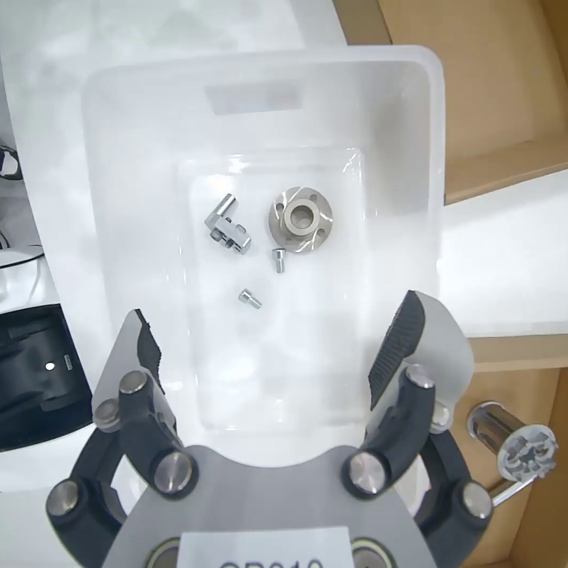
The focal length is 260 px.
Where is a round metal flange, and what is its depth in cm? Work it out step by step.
Location: (301, 215)
Opposite edges: (286, 190), (315, 248)
Size in the image = sqrt((315 - 286)^2 + (248 - 190)^2) = 65 px
Physical size ≈ 5.8 cm
Depth = focal length * physical size / size in the image = 260 * 5.8 / 65 = 23.2 cm
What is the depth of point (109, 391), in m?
0.081
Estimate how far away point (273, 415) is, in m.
0.267
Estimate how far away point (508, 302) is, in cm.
25.0
